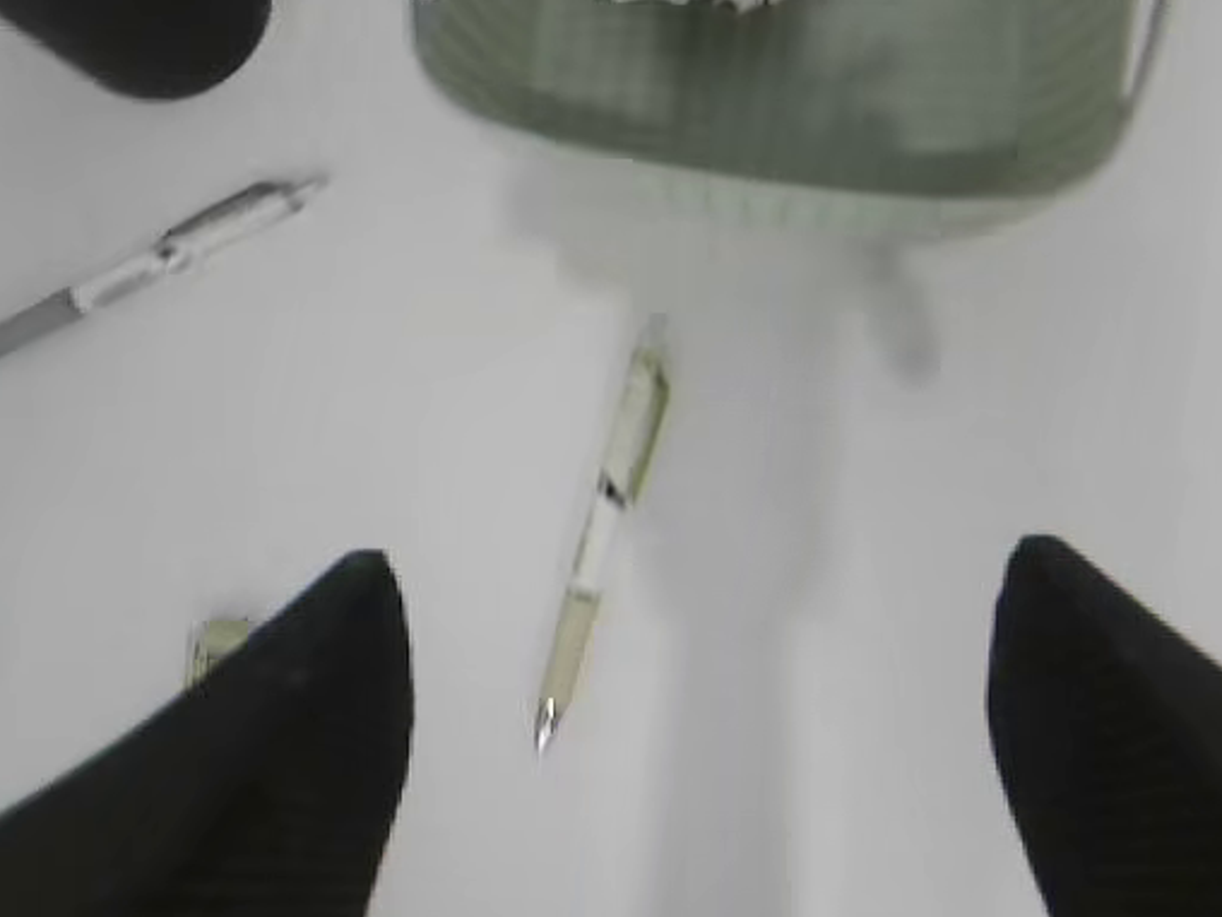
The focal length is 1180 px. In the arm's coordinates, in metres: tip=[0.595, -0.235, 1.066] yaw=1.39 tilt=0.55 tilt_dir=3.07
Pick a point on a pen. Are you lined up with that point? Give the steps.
Pen: at (643, 405)
Going straight down, the gripper lands at: (742, 554)
Error right in the picture ~ -0.033 m
Error up in the picture ~ 0.050 m
Picture right, in the arm's axes = (cos(yaw), sin(yaw)) = (cos(1.39), sin(1.39)) = (0.180, 0.984)
Picture up, in the arm's axes = (-sin(yaw), cos(yaw)) = (-0.984, 0.180)
Move = error right * picture right + error up * picture up = -0.033 * (0.180, 0.984) + 0.050 * (-0.984, 0.180) = (-0.055, -0.023) m
Target = tip + move = (0.595, -0.235) + (-0.055, -0.023) = (0.540, -0.258) m
Distance to move = sqrt((-0.055)**2 + (-0.023)**2) = 0.060 m
Lined up (within 0.02 m)? 0.060 >= 0.02, so no
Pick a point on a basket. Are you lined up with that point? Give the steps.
Basket: at (953, 78)
Going straight down, the gripper lands at: (742, 554)
Error right in the picture ~ 0.075 m
Error up in the picture ~ 0.163 m
Picture right, in the arm's axes = (cos(yaw), sin(yaw)) = (cos(1.39), sin(1.39)) = (0.180, 0.984)
Picture up, in the arm's axes = (-sin(yaw), cos(yaw)) = (-0.984, 0.180)
Move = error right * picture right + error up * picture up = 0.075 * (0.180, 0.984) + 0.163 * (-0.984, 0.180) = (-0.147, 0.103) m
Target = tip + move = (0.595, -0.235) + (-0.147, 0.103) = (0.448, -0.132) m
Distance to move = sqrt((-0.147)**2 + 0.103**2) = 0.179 m
Lined up (within 0.02 m)? 0.179 >= 0.02, so no
